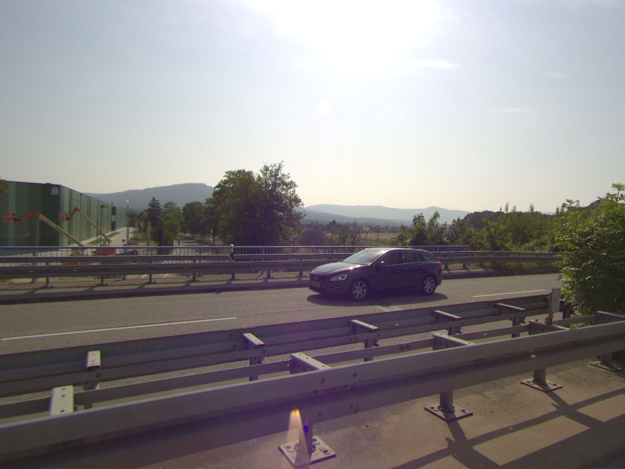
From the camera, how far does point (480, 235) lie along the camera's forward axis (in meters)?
28.2

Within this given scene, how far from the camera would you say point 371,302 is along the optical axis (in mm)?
10381

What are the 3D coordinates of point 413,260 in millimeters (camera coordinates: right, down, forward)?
(3219, 789, 12456)

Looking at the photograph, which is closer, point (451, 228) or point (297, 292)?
point (297, 292)

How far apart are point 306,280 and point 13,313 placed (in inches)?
330

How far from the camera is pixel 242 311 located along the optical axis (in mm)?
8969

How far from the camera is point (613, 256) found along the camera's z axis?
5308 mm

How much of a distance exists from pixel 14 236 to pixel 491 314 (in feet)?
305

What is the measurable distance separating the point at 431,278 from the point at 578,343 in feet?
29.7

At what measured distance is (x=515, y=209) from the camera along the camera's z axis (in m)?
47.7

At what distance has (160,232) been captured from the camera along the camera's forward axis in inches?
2924

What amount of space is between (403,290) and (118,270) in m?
8.51

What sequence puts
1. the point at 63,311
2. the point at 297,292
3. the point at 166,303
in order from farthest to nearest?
the point at 297,292, the point at 166,303, the point at 63,311

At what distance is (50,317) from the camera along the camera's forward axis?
8160mm

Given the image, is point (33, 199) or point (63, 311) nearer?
point (63, 311)

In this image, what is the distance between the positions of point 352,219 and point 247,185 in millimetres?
27494

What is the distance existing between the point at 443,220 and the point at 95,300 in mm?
23627

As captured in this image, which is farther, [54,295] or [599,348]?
[54,295]

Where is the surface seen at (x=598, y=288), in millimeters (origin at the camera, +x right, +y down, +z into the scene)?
(3811, 688, 5189)

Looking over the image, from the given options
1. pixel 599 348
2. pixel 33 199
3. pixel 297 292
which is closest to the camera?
pixel 599 348

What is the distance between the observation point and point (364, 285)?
12243 millimetres

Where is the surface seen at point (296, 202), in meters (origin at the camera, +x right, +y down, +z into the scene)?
(-1.92, -3.82, 48.66)

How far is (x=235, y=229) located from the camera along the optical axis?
1951 inches
